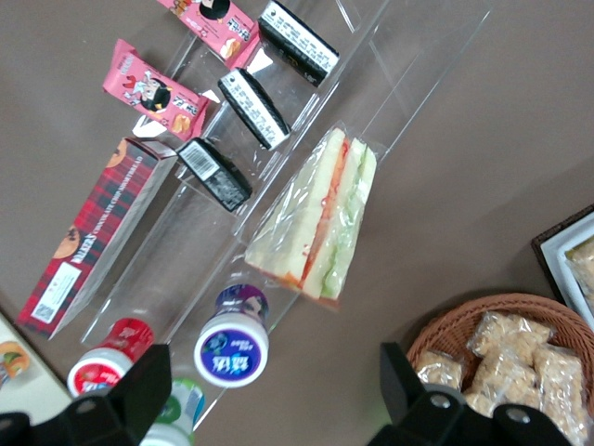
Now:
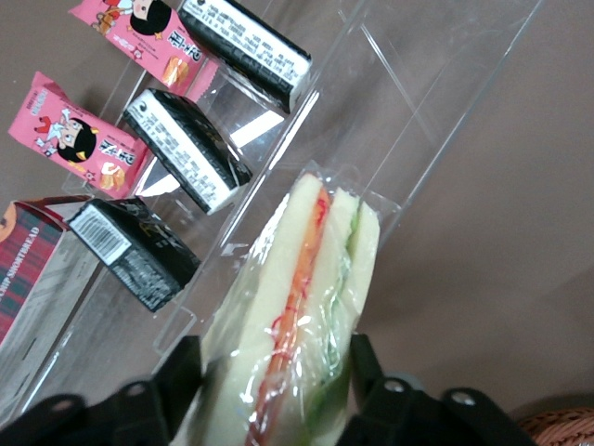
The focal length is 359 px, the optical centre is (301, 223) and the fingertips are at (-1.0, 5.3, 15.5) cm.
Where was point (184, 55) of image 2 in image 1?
[237, 36]
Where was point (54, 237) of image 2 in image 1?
[152, 164]
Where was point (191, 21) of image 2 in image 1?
[267, 27]
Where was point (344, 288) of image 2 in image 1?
[356, 190]
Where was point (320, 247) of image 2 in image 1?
[344, 168]
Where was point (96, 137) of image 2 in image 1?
[170, 94]
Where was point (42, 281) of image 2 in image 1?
[141, 194]
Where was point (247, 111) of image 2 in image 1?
[286, 82]
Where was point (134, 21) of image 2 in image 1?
[202, 8]
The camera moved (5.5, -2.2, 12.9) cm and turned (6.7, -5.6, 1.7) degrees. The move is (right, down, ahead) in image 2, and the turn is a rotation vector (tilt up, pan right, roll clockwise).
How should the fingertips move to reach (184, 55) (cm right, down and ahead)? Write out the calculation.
Match in image 1: (237, 36)
Lens distortion: small
Corrected for the turn = (237, 36) rotated by (-6.7, 5.6, -1.7) degrees = (270, 90)
Disparity in x = 270 - 184 = 86 px
Pixels from centre = 270 - 301 = -31 px
Depth = (focal length × move right - pixels from centre × move ahead) / disparity = (359 × 5.5 - (-31) × 12.9) / 86 = (1974.5 - (-399.9)) / 86 = 2374.4 / 86 = 27.6 cm
Right of the camera ≈ -9.1 cm
Down from the camera ≈ -13.1 cm
From the fingertips = (right, down, depth) - fingertips = (-9.1, -13.1, 27.6) - (-1.0, 5.3, 15.5) = (-8.1, -18.4, 12.1) cm
Between the fingers? no
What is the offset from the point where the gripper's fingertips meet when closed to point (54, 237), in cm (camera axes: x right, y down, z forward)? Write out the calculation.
Match in image 1: (152, 164)
Lens distortion: small
Corrected for the turn = (152, 164) rotated by (-6.7, 5.6, -1.7) degrees = (192, 212)
Disparity in x = 192 - 54 = 138 px
Pixels from centre = 192 - 301 = -109 px
Depth = (focal length × move right - pixels from centre × move ahead) / disparity = (359 × 5.5 - (-109) × 12.9) / 138 = (1974.5 - (-1406.1)) / 138 = 3380.6 / 138 = 24.5 cm
Right of the camera ≈ -17.1 cm
Down from the camera ≈ 1.0 cm
From the fingertips = (right, down, depth) - fingertips = (-17.1, 1.0, 24.5) - (-1.0, 5.3, 15.5) = (-16.1, -4.3, 9.0) cm
Between the fingers? no
